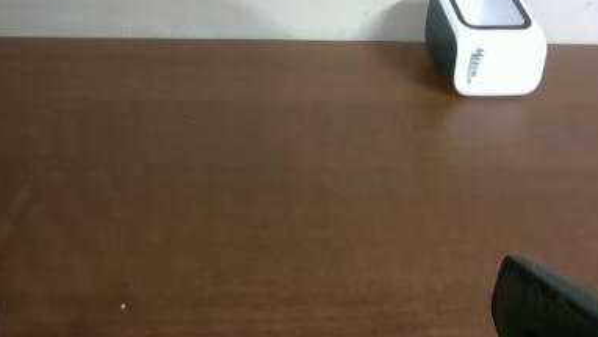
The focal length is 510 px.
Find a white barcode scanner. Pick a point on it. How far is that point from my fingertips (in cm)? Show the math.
Where the fingertips would meet: pixel (240, 287), depth: about 9.5 cm
White barcode scanner: pixel (487, 44), depth: about 48.1 cm
Ahead = object depth - fingertip depth = 48.1 - 9.5 = 38.6 cm
Right of the fingertips: about 23.1 cm
Down from the fingertips: about -9.3 cm
Distance = sqrt(ahead^2 + right^2 + down^2) = sqrt(38.6^2 + 23.1^2 + (-9.3)^2) = 45.9 cm
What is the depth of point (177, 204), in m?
0.367
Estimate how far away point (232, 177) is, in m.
0.394
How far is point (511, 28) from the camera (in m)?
0.489
